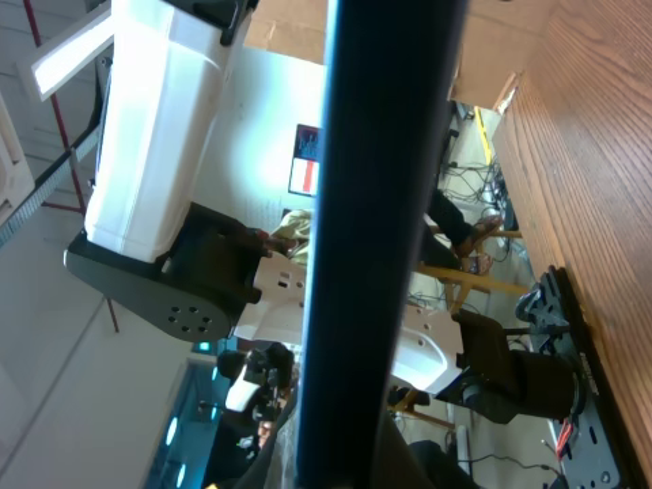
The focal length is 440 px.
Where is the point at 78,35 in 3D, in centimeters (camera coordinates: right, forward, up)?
(-143.7, 261.8, 121.3)

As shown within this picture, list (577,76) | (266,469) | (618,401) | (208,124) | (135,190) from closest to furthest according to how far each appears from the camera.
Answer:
(266,469)
(208,124)
(135,190)
(618,401)
(577,76)

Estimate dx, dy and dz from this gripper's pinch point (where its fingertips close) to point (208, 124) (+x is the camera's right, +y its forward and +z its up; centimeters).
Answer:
(-7.2, 16.3, 10.4)

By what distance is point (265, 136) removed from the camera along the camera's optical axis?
3637 mm

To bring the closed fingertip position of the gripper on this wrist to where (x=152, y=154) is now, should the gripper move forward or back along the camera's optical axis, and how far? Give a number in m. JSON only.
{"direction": "forward", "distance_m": 0.168}

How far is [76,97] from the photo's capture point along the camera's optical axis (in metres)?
3.467

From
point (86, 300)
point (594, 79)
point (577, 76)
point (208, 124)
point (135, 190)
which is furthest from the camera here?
point (86, 300)

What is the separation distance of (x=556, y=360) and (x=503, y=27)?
0.558m

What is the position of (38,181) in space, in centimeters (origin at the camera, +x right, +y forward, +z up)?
(-190.8, 301.9, 42.1)

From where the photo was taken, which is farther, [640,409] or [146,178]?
[640,409]

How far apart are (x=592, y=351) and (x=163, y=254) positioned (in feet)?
1.361

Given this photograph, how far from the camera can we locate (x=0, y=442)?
3.246 meters

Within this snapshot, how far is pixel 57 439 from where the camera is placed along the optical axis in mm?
3534

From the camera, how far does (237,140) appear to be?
12.074ft

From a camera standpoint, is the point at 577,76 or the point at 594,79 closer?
the point at 594,79

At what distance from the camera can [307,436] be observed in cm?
6.3

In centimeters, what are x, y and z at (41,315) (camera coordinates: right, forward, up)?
(-231.6, 370.3, -58.3)

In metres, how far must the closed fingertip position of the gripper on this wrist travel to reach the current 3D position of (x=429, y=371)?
0.310

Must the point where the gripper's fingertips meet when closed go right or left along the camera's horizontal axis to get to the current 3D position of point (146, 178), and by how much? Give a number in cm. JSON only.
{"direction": "left", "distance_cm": 11.4}

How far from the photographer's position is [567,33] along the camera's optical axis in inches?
24.23

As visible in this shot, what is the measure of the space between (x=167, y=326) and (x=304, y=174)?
301.3cm

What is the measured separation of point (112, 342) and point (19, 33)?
249.4cm

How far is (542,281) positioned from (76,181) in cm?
380.8

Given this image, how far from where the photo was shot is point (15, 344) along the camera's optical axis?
3443mm

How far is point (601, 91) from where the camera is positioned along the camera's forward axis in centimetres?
51.0

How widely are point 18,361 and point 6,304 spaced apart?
1.675 ft

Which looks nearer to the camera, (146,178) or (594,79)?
(146,178)
